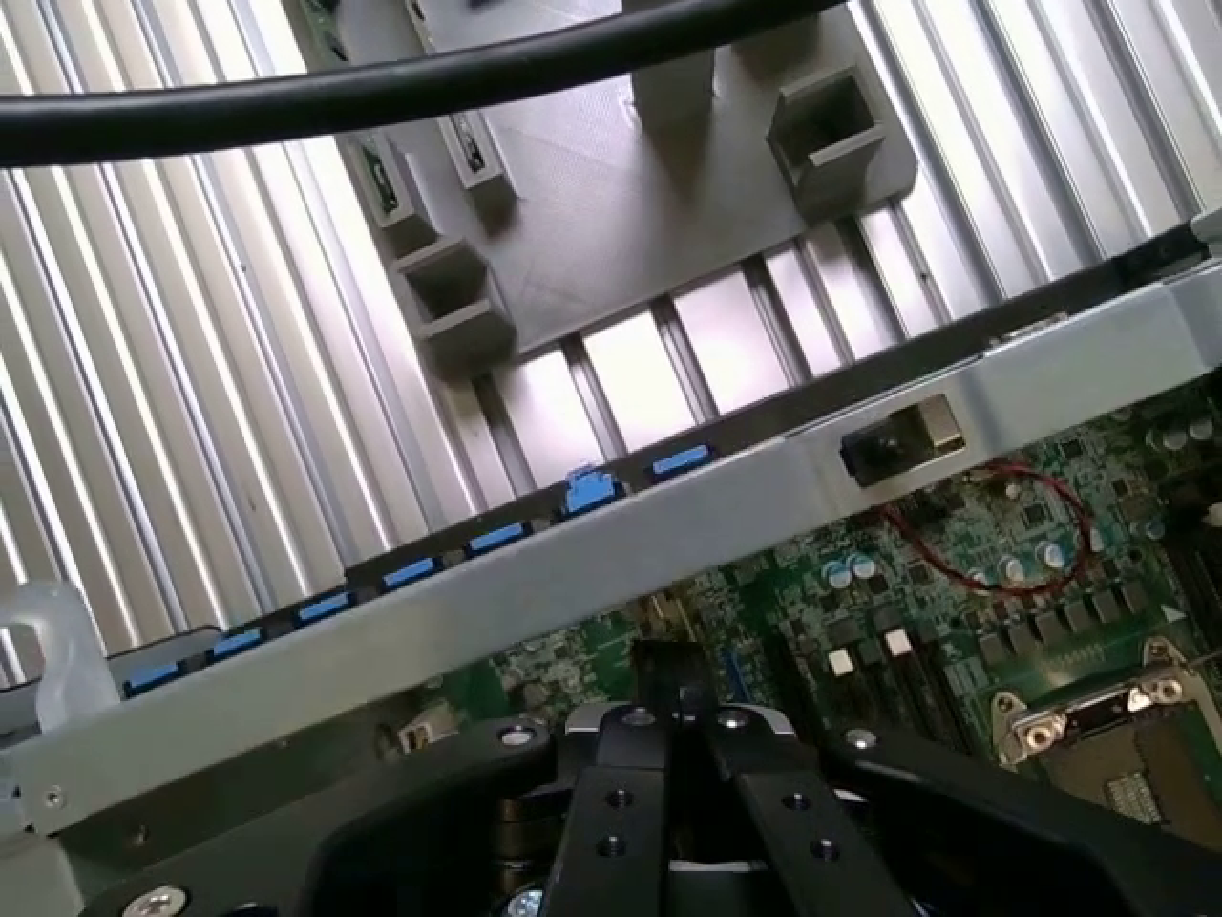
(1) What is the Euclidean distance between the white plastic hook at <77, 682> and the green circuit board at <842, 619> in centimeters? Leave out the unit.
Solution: 22.8
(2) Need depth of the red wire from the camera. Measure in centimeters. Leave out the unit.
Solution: 26.4
